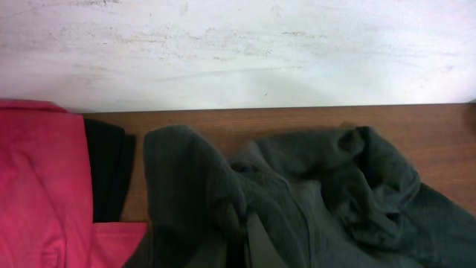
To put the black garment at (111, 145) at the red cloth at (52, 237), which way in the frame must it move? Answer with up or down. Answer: down
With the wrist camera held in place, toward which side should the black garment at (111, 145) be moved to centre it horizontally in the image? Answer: right
